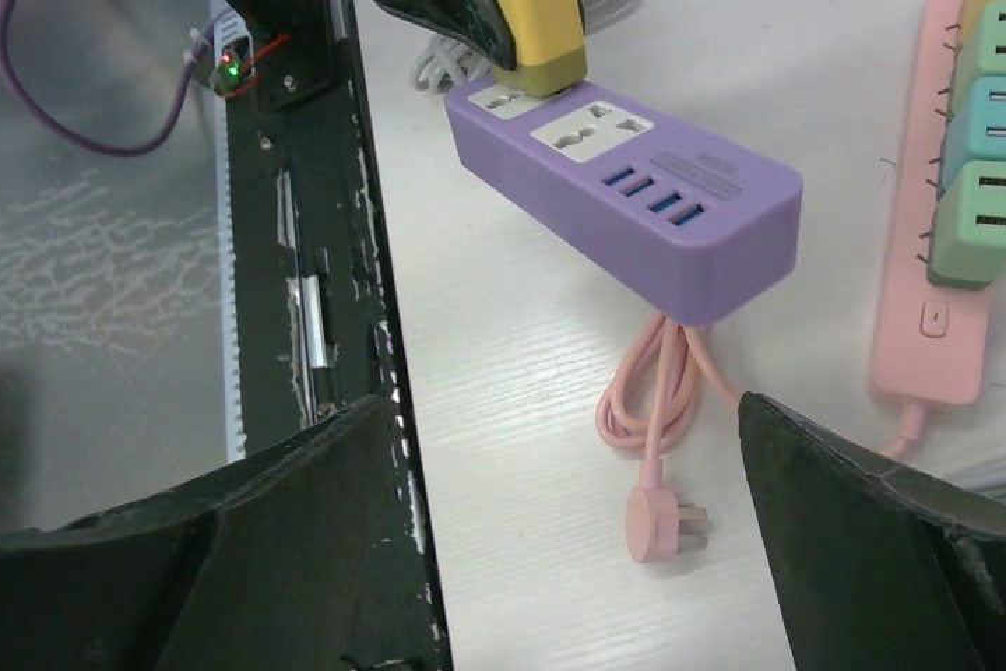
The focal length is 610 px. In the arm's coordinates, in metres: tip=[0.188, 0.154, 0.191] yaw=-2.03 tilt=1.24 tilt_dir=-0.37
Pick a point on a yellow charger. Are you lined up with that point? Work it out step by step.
Yellow charger: pixel (560, 62)
Where the gripper would land if it went straight down: (648, 478)
Offset right in the image ≈ -0.009 m
Offset up in the image ≈ 0.140 m
Image right, in the arm's axes = (cos(yaw), sin(yaw)) = (cos(-2.03), sin(-2.03)) = (-0.443, -0.896)
Image up, in the arm's axes = (-sin(yaw), cos(yaw)) = (0.896, -0.443)
Move = offset right × image right + offset up × image up = -0.009 × (-0.443, -0.896) + 0.140 × (0.896, -0.443) = (0.129, -0.054) m
Target = tip + move = (0.188, 0.154) + (0.129, -0.054) = (0.317, 0.100) m
Length of the move = √(0.129² + (-0.054)²) = 0.140 m
Lined up (within 0.02 m)? 0.140 ≥ 0.02, so no
